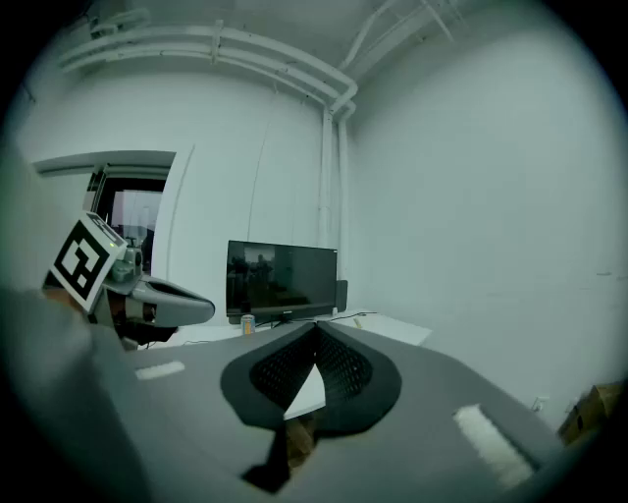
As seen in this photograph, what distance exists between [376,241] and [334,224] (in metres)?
0.374

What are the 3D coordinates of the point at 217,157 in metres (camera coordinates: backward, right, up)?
(-0.799, -0.675, 0.625)

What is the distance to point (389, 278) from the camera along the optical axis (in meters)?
1.035

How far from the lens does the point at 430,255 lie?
2.612ft

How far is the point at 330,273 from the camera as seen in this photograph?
0.896m

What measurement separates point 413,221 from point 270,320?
1.114 m

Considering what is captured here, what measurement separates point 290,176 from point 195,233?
77.8 centimetres

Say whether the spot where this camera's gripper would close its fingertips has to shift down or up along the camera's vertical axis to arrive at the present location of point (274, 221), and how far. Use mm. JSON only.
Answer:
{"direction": "up", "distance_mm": 248}

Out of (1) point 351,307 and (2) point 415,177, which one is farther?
(1) point 351,307

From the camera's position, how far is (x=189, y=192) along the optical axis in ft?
2.347

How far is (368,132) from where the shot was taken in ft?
4.171

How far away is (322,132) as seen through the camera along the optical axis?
126.3 centimetres

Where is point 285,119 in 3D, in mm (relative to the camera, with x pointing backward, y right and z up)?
(-1065, -286, 1173)

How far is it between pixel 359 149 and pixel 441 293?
1518mm

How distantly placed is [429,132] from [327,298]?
1388mm

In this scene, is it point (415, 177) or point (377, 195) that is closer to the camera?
point (415, 177)

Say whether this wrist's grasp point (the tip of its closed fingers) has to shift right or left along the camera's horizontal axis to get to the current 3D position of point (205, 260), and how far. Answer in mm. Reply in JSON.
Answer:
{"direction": "left", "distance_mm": 652}

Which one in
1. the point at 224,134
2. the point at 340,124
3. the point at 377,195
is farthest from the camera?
the point at 340,124

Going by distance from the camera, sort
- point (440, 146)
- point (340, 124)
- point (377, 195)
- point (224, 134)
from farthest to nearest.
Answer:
1. point (340, 124)
2. point (377, 195)
3. point (224, 134)
4. point (440, 146)

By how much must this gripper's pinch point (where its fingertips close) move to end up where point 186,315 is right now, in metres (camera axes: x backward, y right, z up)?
(-0.018, -0.136, -0.020)

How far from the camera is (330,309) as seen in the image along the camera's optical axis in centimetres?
101.3

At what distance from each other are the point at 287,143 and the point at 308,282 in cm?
111.2

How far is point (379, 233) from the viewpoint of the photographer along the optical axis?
114.6 cm

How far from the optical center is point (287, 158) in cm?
106.1

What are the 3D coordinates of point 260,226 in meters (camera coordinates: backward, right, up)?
(-0.939, -0.373, 0.154)

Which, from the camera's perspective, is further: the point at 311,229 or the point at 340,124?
the point at 340,124

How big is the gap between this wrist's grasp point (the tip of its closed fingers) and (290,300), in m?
0.709
